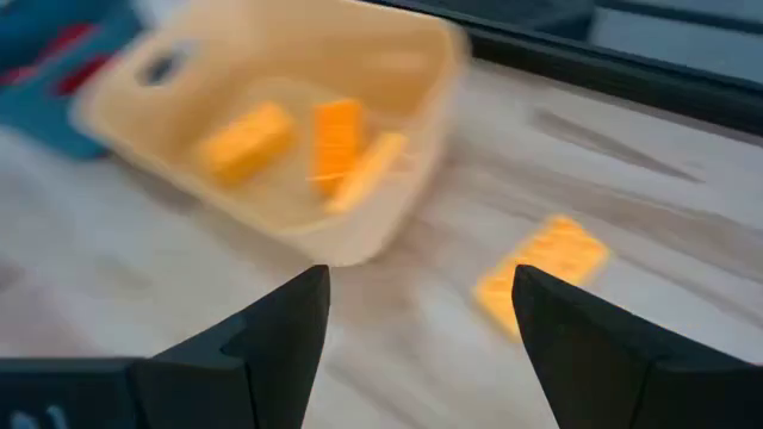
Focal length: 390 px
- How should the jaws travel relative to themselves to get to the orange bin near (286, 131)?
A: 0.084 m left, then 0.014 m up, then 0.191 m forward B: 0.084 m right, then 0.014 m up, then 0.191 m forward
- A: 0.084 m left, then 0.014 m up, then 0.191 m forward
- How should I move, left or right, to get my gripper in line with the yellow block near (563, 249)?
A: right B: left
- A: right
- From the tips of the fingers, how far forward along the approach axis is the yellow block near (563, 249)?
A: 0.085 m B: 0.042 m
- A: 0.085 m
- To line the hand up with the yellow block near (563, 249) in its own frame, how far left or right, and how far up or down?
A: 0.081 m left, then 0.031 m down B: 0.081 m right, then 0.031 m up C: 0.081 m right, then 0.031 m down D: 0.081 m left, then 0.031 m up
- C: 0.081 m right, then 0.031 m down
